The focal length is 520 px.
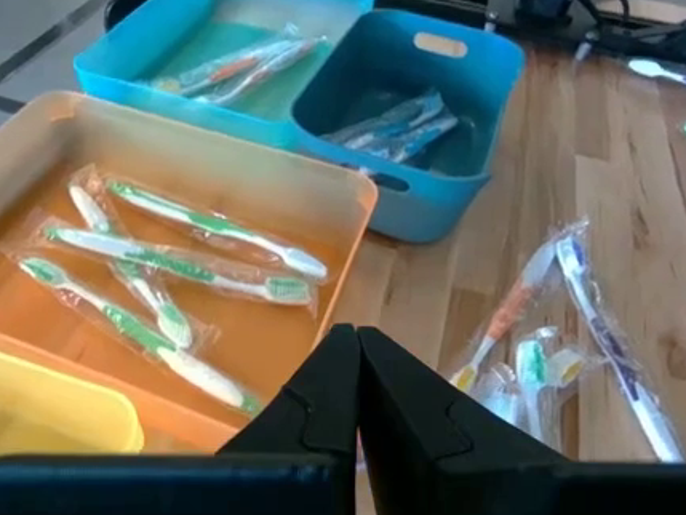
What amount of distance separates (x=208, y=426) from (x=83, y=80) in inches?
11.63

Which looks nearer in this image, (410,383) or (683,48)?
(410,383)

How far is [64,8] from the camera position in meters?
2.283

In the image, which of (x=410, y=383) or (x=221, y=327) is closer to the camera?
(x=410, y=383)

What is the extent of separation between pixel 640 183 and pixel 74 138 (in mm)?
476

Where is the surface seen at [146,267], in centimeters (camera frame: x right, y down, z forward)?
(-13.1, 0.7, 33.5)

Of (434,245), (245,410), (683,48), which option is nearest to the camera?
(245,410)

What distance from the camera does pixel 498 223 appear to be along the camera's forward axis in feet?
1.376

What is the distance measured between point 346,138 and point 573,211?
0.197m

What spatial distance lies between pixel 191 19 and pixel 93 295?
0.343 m

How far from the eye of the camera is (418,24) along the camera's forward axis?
0.465m

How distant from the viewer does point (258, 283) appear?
34.1cm

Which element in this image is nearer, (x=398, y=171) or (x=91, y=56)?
(x=398, y=171)

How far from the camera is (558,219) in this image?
429mm

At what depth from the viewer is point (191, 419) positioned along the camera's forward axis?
23.8 centimetres

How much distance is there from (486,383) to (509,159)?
0.796 ft

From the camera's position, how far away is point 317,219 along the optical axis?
0.373 m

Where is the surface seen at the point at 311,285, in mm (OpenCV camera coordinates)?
(-22, 19, 342)

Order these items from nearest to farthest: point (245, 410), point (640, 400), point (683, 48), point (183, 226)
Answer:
1. point (245, 410)
2. point (640, 400)
3. point (183, 226)
4. point (683, 48)

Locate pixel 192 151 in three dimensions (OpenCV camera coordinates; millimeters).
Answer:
(-109, -77, 369)

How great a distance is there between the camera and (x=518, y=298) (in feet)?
1.205

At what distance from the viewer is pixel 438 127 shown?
1.483 feet
